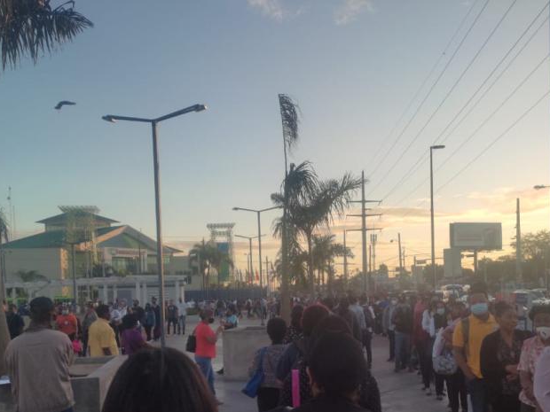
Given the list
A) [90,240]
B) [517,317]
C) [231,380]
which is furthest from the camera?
[90,240]

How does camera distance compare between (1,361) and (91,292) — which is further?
(91,292)

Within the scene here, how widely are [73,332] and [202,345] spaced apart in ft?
17.7

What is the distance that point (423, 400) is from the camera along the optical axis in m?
11.9

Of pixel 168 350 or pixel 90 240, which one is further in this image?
pixel 90 240

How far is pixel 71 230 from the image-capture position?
52.2 m

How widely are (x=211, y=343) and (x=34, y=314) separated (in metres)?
5.78

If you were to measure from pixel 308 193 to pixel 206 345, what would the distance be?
324 inches

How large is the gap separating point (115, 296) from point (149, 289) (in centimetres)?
773

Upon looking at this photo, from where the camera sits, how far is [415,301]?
16670 millimetres

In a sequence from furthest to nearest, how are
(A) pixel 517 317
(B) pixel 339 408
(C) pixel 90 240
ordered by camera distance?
1. (C) pixel 90 240
2. (A) pixel 517 317
3. (B) pixel 339 408

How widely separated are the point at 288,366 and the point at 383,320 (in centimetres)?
1684

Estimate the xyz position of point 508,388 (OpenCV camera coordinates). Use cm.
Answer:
(224, 175, 647)

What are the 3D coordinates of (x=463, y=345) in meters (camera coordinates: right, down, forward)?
(2.16, 1.59, 7.72)

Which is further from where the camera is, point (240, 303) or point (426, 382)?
point (240, 303)

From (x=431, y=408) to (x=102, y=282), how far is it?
38071 millimetres

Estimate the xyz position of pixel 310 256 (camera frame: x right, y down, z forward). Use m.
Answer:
(1.10, 1.55, 20.75)

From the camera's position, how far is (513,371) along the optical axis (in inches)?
251

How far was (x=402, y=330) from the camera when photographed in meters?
15.7

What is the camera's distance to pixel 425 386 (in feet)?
42.1

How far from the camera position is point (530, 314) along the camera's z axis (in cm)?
699

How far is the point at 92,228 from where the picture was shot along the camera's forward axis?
55.2m

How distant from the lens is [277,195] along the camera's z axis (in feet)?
69.9
